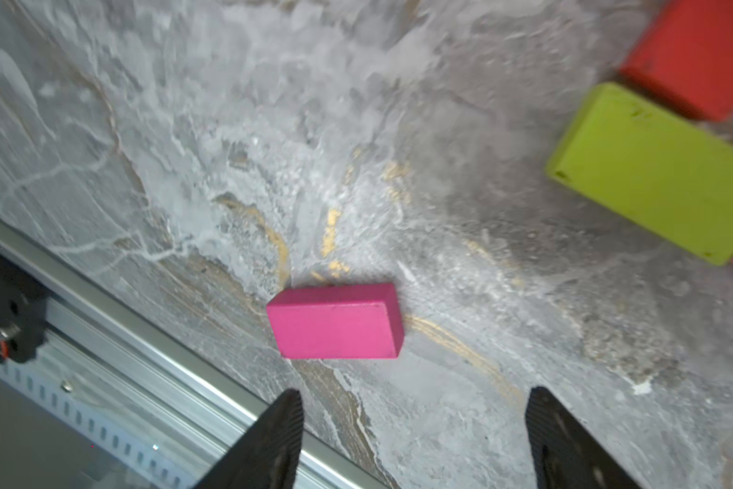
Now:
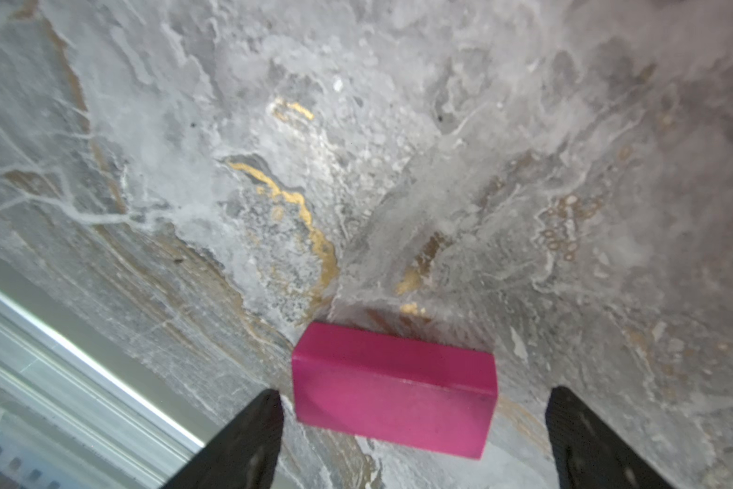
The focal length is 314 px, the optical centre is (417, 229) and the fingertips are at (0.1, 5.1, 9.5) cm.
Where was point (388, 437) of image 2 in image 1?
[336, 355]
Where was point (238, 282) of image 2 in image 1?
[237, 275]
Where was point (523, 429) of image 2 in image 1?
[438, 340]
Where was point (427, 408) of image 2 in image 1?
[349, 323]
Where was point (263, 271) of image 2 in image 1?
[248, 263]
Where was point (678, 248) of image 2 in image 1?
[466, 176]
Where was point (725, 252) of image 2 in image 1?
[494, 169]
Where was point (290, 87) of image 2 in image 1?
[233, 149]
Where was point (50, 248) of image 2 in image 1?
[139, 282]
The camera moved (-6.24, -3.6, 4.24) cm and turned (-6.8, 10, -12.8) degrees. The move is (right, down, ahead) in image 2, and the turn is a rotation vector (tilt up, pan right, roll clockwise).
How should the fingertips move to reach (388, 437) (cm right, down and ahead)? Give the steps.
Same point in image 1: (336, 355)
Lens distortion: small
Without the rotation = (336, 355) rotated by (6.8, -10, 12.8) degrees = (255, 293)
Parallax in y = 293 − 437 = -144 px
Pixels from centre = 293 − 229 = 64 px
Depth = (focal length × move down − pixels from centre × move ahead) ÷ parallax = (314 × (-3.6) − 64 × 4.24) ÷ (-144) = (-1130.4 − 271.36) ÷ (-144) = -1401.76 ÷ (-144) = 9.7 cm
Right of the camera ≈ -0.9 cm
Down from the camera ≈ 6.0 cm
From the fingertips = (right, down, depth) − fingertips = (-0.9, 6.0, 9.7) − (0.1, 5.1, 9.5) = (-1.0, 0.9, 0.2) cm
Between the fingers? yes
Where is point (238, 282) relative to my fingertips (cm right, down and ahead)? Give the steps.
Same point in image 1: (237, 275)
Lens distortion: small
Without the rotation = (237, 275) rotated by (6.8, -10, 12.8) degrees = (154, 188)
Parallax in y = 188 − 282 = -94 px
Pixels from centre = 188 − 229 = -41 px
Depth = (focal length × move down − pixels from centre × move ahead) ÷ parallax = (314 × (-3.6) − (-41) × 4.24) ÷ (-94) = (-1130.4 − (-173.84)) ÷ (-94) = -956.56 ÷ (-94) = 10.2 cm
Right of the camera = (x − centre x) × depth ÷ focal length = (238 − 417) × 10.2 ÷ 314 = -5.8 cm
Down from the camera = (y − centre y) × depth ÷ focal length = (282 − 229) × 10.2 ÷ 314 = 1.7 cm
From the fingertips = (right, down, depth) − fingertips = (-5.8, 1.7, 10.2) − (0.1, 5.1, 9.5) = (-5.9, -3.4, 0.7) cm
Between the fingers? no
